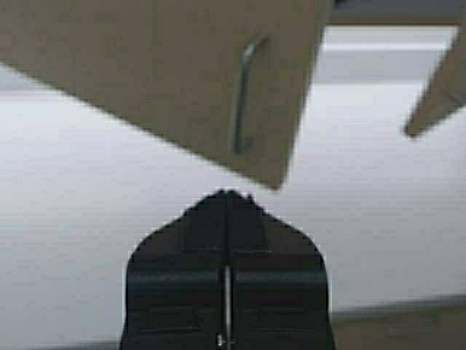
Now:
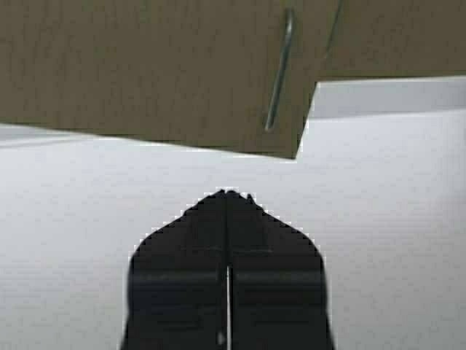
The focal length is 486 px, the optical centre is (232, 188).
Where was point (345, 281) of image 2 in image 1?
[368, 235]
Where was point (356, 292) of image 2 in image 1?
[377, 245]
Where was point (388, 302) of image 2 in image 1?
[407, 255]
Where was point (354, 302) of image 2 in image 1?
[375, 253]
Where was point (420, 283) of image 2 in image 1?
[439, 241]
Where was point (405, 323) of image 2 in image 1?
[421, 274]
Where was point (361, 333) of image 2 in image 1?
[379, 280]
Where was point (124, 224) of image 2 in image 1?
[168, 174]
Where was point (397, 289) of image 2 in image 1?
[416, 245]
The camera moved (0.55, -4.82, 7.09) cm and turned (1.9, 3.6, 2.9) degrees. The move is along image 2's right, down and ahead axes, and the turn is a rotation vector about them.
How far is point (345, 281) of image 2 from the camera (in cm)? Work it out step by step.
Same point in image 1: (368, 235)
Lens distortion: small
With the camera's turn undone = (368, 235) rotated by (-1.9, -3.6, -2.9) degrees = (339, 244)
Disparity in y = 244 - 281 = -37 px
Pixels from centre = 244 - 188 = 56 px
Depth = (focal length · move down - pixels from centre · move ahead) / disparity = (486 · (-4.82) - 56 · 7.09) / (-37) = (-2342.52 - 397.04) / (-37) = -2739.56 / (-37) = 74.0 cm
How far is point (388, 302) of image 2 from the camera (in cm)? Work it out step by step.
Same point in image 1: (407, 255)
Lens distortion: small
With the camera's turn undone = (407, 255) rotated by (-1.9, -3.6, -2.9) degrees = (377, 262)
Disparity in y = 262 - 302 = -40 px
Pixels from centre = 262 - 188 = 74 px
Depth = (focal length · move down - pixels from centre · move ahead) / disparity = (486 · (-4.82) - 74 · 7.09) / (-40) = (-2342.52 - 524.66) / (-40) = -2867.18 / (-40) = 71.7 cm
